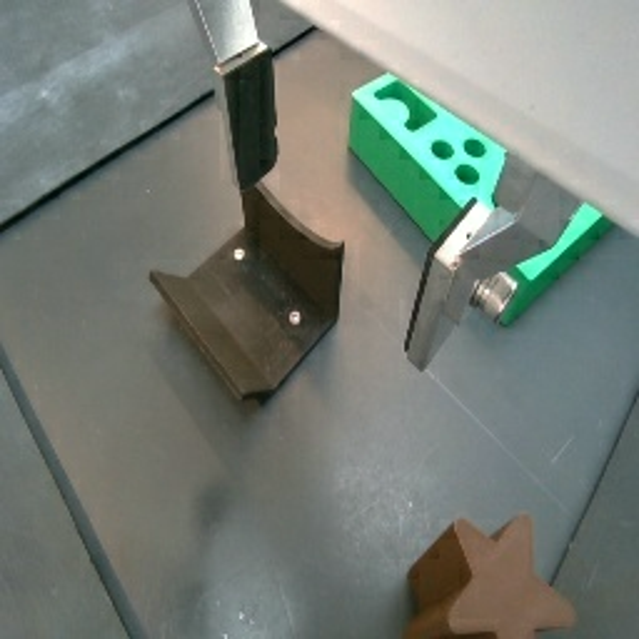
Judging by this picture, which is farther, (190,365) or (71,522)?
(190,365)

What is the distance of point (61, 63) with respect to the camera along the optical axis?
421mm

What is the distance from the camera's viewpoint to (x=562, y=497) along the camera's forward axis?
0.918 ft

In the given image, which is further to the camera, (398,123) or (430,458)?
(398,123)

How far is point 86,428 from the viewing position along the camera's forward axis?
30.2 centimetres

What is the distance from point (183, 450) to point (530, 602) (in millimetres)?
231

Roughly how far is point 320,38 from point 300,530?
19.55 inches

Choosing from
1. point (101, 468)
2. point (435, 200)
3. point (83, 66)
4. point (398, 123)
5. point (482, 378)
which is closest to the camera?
point (101, 468)

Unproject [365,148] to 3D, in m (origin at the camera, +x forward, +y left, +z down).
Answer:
(0.421, -0.058, -0.139)

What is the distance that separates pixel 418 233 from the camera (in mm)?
391

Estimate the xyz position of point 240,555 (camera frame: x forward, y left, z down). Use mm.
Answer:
(264, 49, 121)

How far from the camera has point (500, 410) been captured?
0.309 m

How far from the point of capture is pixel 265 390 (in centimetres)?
30.2

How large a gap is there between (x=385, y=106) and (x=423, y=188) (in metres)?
0.082

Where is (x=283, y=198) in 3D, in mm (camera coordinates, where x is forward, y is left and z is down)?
(412, 31, -96)

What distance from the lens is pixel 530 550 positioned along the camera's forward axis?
0.172 meters

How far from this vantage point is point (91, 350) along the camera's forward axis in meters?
0.332

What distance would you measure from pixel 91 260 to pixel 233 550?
0.252m

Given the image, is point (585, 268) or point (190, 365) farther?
point (585, 268)

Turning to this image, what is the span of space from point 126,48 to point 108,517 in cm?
38.4

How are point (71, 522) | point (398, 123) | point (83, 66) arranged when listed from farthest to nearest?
point (83, 66) > point (398, 123) > point (71, 522)

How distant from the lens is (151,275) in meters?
0.322

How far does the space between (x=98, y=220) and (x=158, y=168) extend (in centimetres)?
7.7
